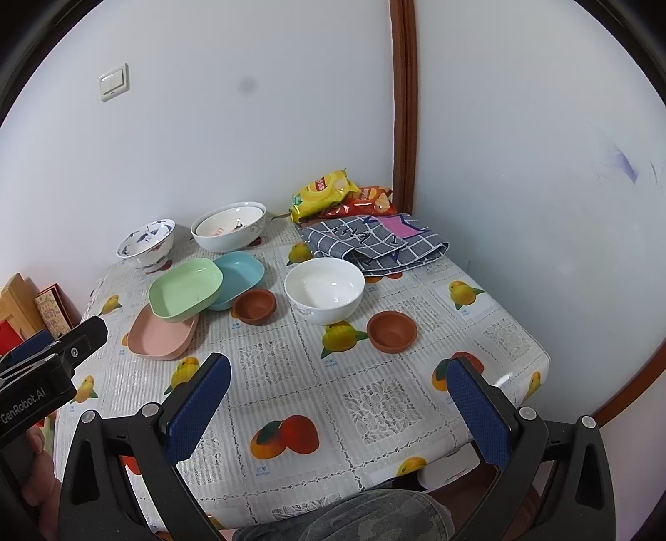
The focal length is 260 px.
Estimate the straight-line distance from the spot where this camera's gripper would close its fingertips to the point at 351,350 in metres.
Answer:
0.238

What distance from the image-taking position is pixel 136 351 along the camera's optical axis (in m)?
0.329

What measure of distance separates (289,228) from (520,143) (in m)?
0.589

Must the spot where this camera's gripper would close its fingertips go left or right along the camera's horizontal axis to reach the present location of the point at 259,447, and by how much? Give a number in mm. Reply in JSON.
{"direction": "left", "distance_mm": 94}

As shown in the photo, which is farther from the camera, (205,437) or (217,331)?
(217,331)

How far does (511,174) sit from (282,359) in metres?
0.564

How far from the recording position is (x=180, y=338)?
365 mm

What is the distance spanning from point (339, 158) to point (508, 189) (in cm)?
47.6

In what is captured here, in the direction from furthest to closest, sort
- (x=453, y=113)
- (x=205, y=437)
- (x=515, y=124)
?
(x=453, y=113), (x=515, y=124), (x=205, y=437)

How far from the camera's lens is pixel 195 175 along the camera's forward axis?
0.569 metres

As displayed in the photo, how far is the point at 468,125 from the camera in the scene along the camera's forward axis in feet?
1.548

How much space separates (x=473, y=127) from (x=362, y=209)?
13.96 inches

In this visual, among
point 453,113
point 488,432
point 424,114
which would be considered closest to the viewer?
point 488,432

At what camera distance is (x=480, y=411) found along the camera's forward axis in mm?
76

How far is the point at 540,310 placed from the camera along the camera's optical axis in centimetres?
42.8

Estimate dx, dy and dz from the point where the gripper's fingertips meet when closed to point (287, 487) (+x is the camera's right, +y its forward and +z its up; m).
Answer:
(-0.055, 0.082, -0.184)

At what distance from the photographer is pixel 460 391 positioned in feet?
0.307

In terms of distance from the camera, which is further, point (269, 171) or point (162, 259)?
point (269, 171)

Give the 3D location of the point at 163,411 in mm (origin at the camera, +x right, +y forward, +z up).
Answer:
(-58, 63, -43)

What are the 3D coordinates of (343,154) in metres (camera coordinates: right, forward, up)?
(0.017, 0.689, 0.383)

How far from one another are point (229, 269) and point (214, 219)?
208mm

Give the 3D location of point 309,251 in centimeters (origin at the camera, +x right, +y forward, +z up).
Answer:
(-6.1, 55.4, 7.2)

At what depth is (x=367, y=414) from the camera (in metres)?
0.283

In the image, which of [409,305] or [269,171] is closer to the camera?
[409,305]

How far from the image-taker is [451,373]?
103 millimetres

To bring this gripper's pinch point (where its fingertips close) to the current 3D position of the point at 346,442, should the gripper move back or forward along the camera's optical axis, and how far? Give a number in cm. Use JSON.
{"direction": "forward", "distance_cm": 12.6}

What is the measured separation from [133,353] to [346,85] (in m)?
0.800
